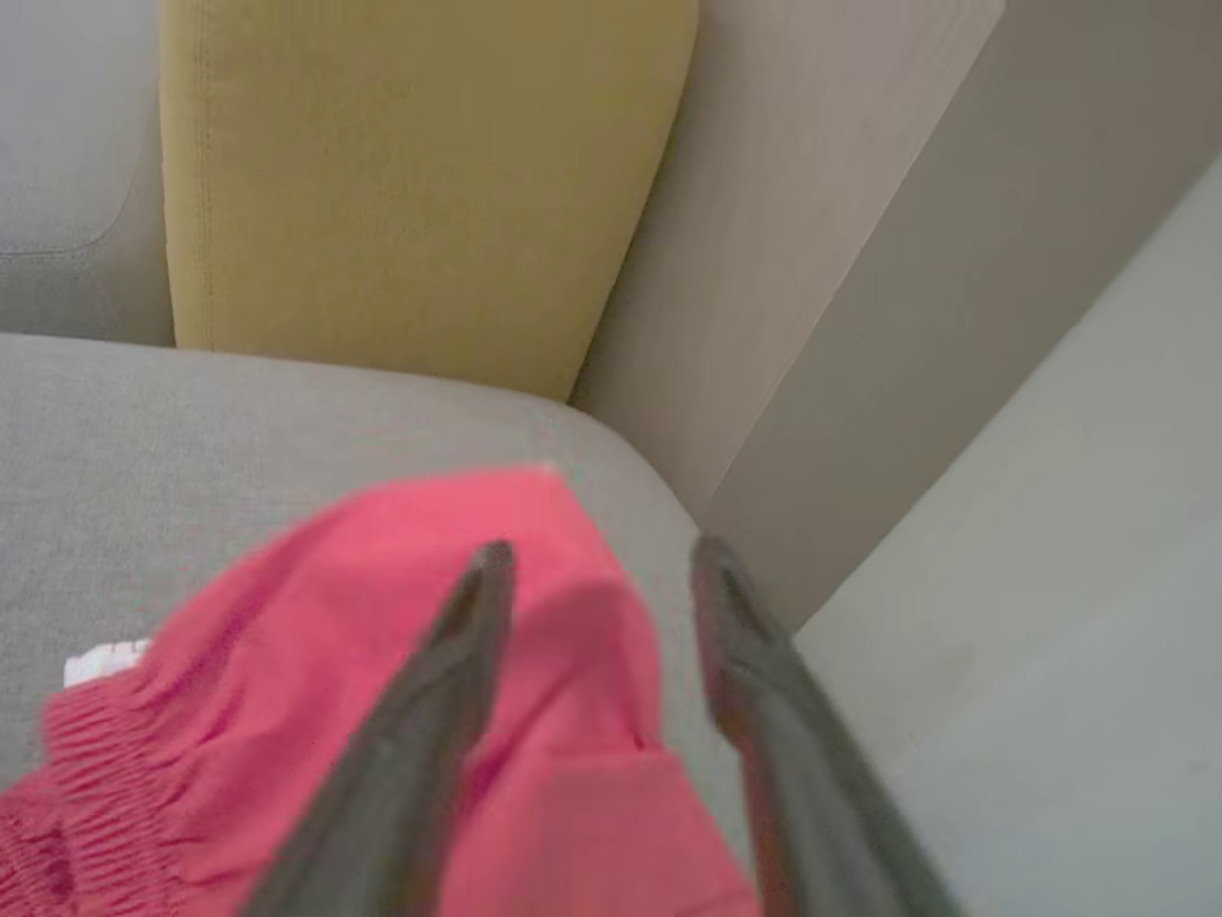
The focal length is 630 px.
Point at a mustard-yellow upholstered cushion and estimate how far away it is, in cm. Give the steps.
Pixel: (414, 178)
Opposite edges: (166, 201), (646, 201)
Size in the image = 646 - 166 = 480 px
Real size ≈ 30.8 cm
Distance from the camera = focal length × real size / size in the image = 630 × 30.8 / 480 = 40.4 cm
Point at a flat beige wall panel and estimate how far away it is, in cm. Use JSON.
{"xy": [834, 255], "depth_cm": 34.0}
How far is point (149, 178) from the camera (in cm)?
51.3
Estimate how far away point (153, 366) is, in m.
0.30
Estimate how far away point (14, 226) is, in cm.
39.6
